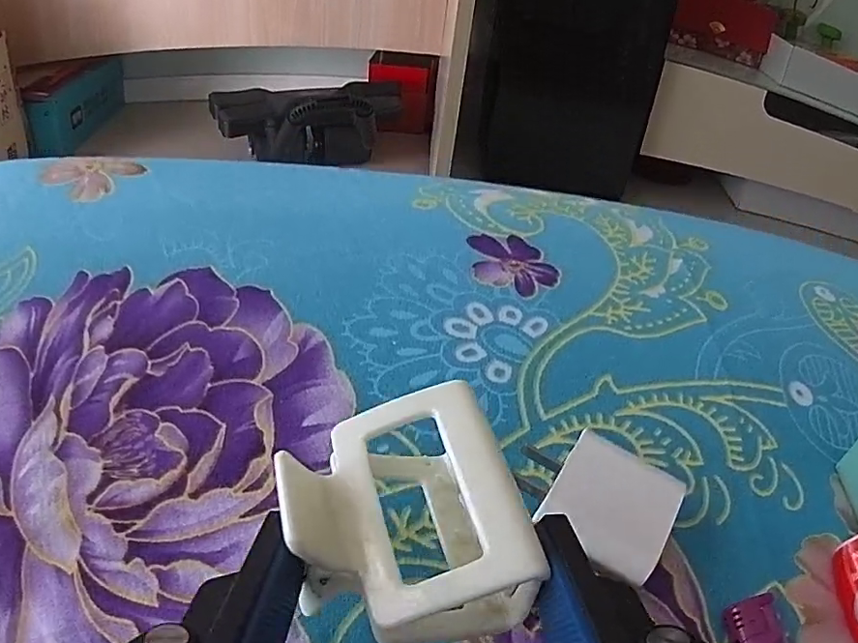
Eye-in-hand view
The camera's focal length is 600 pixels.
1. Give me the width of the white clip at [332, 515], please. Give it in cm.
Looks like 4.3cm.
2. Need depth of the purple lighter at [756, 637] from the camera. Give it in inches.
Estimated at 6.2in.
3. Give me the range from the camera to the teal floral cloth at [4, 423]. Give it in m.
It's 0.195m away.
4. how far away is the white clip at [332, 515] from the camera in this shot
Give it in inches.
4.5in, roughly.
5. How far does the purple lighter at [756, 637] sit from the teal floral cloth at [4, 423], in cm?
It's about 28.6cm.
